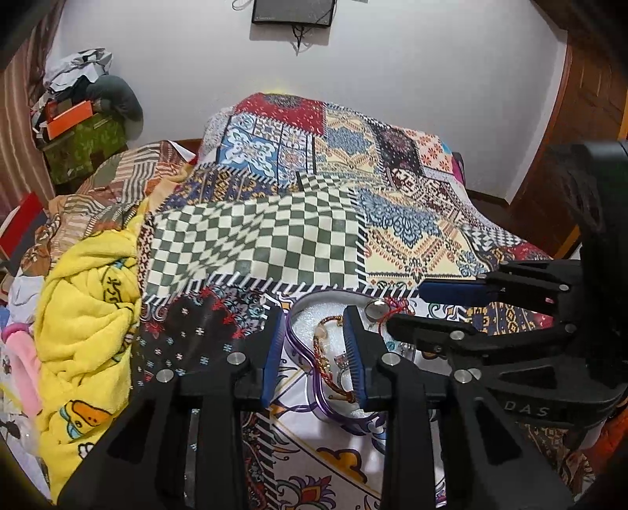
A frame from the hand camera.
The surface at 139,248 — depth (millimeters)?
I'd estimate 278 millimeters.
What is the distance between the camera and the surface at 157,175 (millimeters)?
I'd say 658 millimeters.
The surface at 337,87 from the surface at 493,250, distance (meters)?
Looks like 1.259 meters.
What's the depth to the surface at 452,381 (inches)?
Looks like 2.4 inches.
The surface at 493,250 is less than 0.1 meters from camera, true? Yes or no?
No.
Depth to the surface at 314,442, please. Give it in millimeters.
Close to 129 millimeters.
